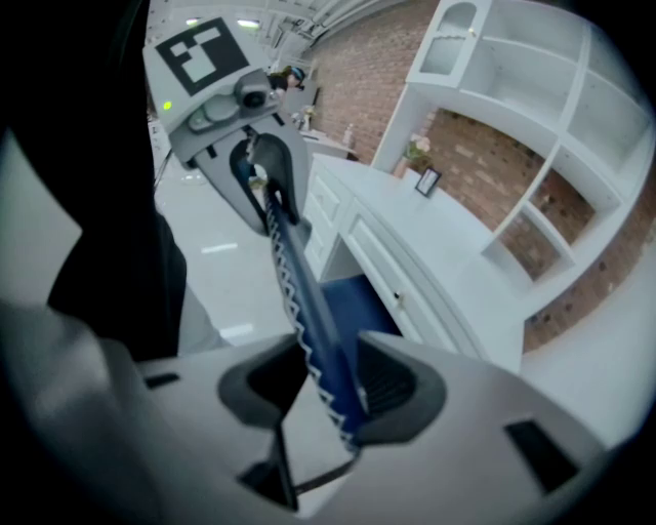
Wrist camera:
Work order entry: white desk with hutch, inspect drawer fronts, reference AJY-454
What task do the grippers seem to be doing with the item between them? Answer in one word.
Holding
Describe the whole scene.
Two grey grippers hold a long blue item with a white zigzag edge in a bright room with a glossy pale floor. To the right is a white desk with drawers and open shelving, set against a brick wall, with flowers and a small frame on it. Someone in dark clothing is close by on the left.
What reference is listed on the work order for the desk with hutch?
The reference listed is AJY-454.
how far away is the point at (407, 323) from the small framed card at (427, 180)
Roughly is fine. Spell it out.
thirty-one inches
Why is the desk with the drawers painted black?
It isn't black; it's white.
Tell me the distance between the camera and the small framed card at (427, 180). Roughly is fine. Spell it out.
twenty-nine inches
